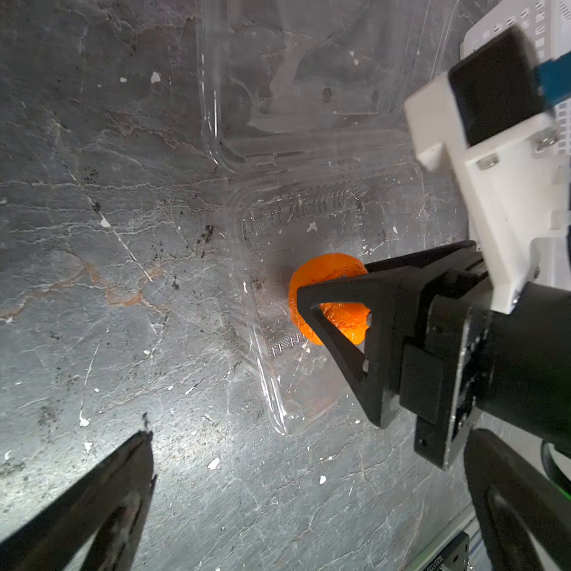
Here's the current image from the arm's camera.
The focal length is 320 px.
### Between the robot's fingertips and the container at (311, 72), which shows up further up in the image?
the container at (311, 72)

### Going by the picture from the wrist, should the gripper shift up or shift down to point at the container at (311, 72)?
up

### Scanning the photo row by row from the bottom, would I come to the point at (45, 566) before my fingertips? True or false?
true

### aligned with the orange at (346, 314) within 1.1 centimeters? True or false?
false

